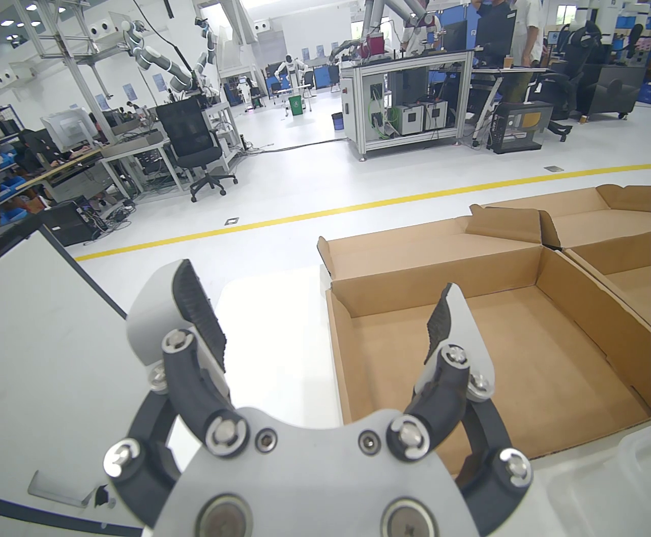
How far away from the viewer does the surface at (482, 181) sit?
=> 2.06 m or so.
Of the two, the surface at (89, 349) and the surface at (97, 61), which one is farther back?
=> That would be the surface at (97, 61).
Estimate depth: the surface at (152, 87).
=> The depth is 3.41 m.
